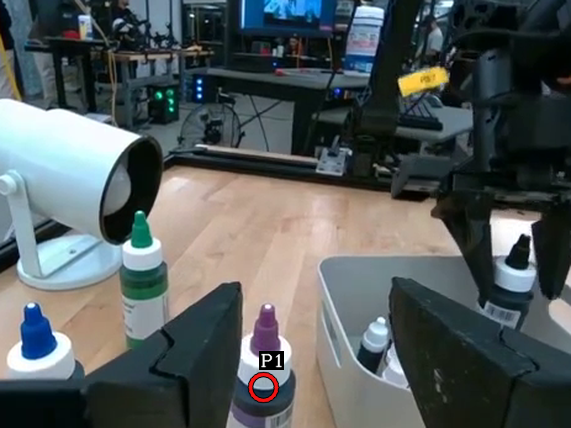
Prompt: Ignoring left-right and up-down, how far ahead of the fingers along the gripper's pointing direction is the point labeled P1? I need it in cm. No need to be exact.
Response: 5 centimetres forward.

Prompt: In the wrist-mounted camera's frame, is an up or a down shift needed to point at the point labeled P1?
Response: Down, in its own frame.

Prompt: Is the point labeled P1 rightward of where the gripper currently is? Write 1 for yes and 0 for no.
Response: 0

